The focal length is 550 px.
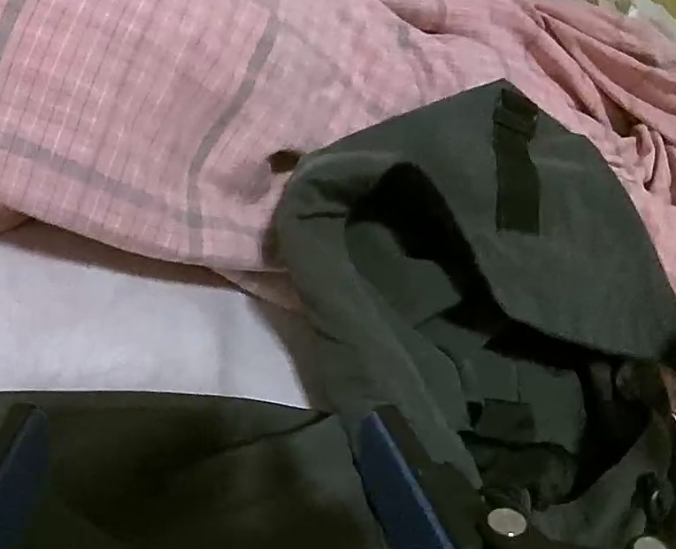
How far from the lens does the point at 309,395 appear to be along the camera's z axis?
0.258m

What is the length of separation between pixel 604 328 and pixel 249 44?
23.1cm

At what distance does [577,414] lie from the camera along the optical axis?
0.982ft

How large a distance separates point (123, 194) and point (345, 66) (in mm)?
145

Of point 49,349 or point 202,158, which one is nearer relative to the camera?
point 49,349

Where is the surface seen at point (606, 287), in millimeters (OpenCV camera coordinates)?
(150, 7, 274)

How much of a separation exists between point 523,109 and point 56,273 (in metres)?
0.294

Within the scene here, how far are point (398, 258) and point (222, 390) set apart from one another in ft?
0.331

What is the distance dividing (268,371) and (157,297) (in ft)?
0.228

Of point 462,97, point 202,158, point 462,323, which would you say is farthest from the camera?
point 462,97

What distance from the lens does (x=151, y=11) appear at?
0.211m

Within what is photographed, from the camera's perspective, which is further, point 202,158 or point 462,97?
point 462,97

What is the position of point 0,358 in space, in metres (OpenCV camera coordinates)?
(-0.144, 0.038, 0.201)

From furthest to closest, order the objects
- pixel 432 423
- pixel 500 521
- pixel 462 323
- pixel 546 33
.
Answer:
pixel 546 33 → pixel 462 323 → pixel 432 423 → pixel 500 521

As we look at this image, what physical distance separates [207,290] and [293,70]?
4.92 inches

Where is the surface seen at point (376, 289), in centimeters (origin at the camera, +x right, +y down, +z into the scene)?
(1.7, 0.6, 23.5)

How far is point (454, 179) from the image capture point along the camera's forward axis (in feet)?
0.911

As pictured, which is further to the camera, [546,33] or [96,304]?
[546,33]

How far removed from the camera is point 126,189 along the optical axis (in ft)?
0.730

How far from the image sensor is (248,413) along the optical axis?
0.212m

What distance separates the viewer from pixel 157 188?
232 mm

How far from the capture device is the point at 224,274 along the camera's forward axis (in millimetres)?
286

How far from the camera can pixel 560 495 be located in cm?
24.8
